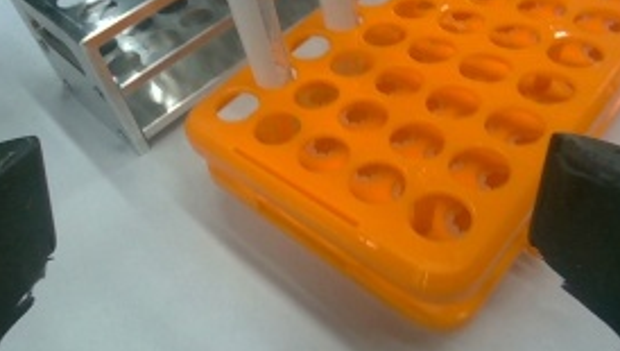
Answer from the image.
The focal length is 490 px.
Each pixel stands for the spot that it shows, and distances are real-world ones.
Question: What's the length of the vector from the spot at pixel (64, 168) to the spot at pixel (308, 44)?
Answer: That's roughly 147 millimeters.

Question: Kindly provide the distance between the spot at pixel (571, 107) and the spot at pixel (78, 277).
Answer: Roughly 203 millimeters.

Question: Checking: how far is the spot at pixel (571, 107) from my camera right now?
Answer: I'd estimate 172 millimeters.

Question: How far does the camera sit from the spot at pixel (78, 277)?
Answer: Roughly 208 millimeters from the viewpoint.

Question: quick q: the spot at pixel (374, 193) under 120 millimeters from the cam?
Answer: no

Question: Depth estimate for the spot at pixel (308, 44), please.
Answer: About 219 millimeters.

